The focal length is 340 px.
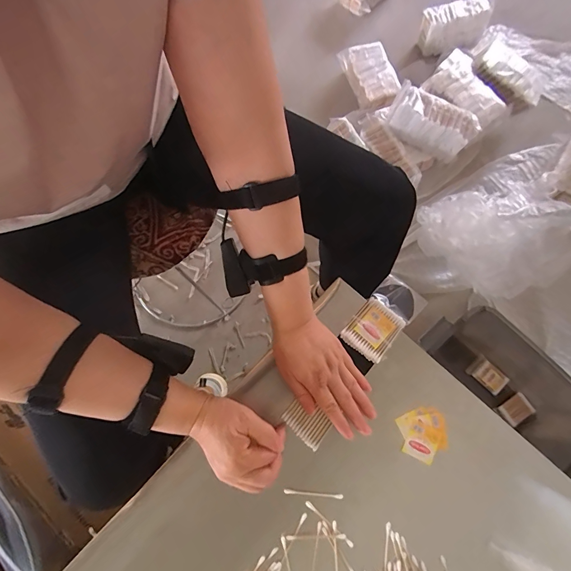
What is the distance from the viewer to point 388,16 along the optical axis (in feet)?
3.762

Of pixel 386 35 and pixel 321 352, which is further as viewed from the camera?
pixel 386 35

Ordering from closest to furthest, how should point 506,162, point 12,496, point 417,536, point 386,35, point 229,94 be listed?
1. point 229,94
2. point 417,536
3. point 12,496
4. point 506,162
5. point 386,35

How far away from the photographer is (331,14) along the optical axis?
1.136 metres

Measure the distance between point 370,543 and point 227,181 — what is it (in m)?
0.447

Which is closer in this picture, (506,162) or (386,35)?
(506,162)

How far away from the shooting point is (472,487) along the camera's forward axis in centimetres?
42.0

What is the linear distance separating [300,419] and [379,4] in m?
1.373

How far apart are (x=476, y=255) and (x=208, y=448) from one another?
2.213ft

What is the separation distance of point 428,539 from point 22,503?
1.866 feet

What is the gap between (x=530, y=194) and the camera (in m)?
0.821

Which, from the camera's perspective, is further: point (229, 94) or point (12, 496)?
point (12, 496)

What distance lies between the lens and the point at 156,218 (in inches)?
21.33

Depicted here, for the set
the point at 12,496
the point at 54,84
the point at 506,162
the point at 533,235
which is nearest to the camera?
the point at 54,84

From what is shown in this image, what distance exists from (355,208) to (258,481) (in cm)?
39.6

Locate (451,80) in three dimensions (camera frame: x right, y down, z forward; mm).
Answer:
(459, -566, 937)

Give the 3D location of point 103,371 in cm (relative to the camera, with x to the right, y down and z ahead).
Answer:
(-19.0, 9.0, 35.5)

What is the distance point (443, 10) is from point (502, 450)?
4.047ft

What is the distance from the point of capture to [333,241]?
22.65 inches

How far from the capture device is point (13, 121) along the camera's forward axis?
0.666 feet

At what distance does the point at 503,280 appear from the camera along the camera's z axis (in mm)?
882

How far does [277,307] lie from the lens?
407 mm

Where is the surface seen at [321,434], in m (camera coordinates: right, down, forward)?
(0.046, 0.190, 0.433)
